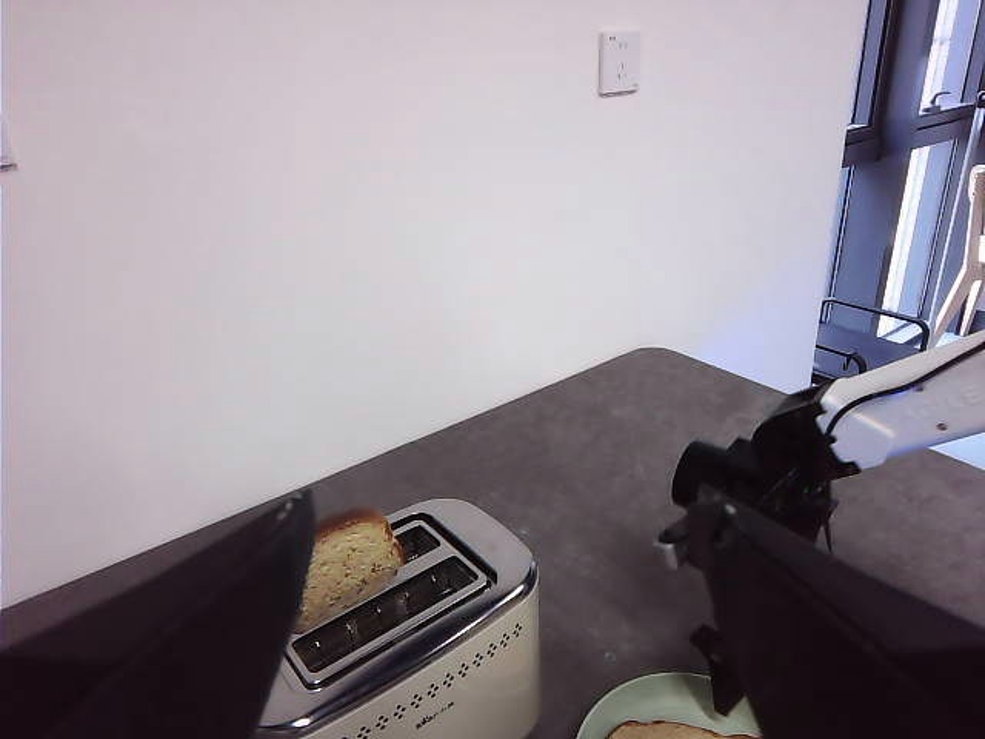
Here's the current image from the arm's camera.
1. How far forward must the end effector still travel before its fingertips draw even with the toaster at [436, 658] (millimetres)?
270 mm.
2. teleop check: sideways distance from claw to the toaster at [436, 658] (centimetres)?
Left: 4.7 cm.
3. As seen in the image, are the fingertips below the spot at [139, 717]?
No.
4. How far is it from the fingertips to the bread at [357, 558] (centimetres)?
44.2 cm.
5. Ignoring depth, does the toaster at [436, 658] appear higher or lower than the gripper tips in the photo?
Lower.
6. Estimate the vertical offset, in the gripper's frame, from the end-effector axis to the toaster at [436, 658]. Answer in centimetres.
Down: 28.5 cm.
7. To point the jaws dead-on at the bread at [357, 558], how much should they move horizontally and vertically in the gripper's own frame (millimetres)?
Left: 113 mm and down: 255 mm.
